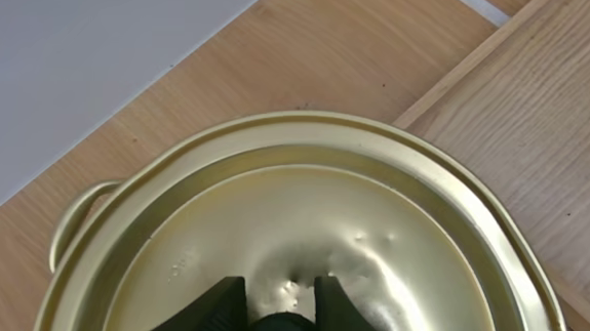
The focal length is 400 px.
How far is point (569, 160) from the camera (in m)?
0.23
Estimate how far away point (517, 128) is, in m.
0.24
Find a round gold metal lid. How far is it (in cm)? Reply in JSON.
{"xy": [282, 200], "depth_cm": 14.6}
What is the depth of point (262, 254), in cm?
14.5
